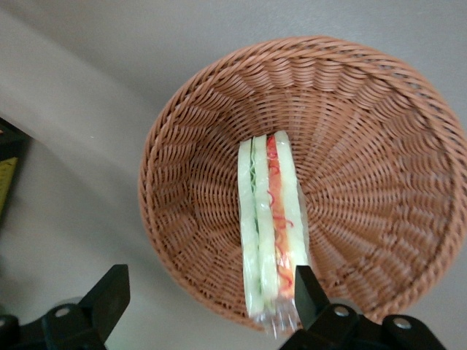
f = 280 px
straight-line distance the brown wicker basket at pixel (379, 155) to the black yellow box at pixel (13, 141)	38 cm
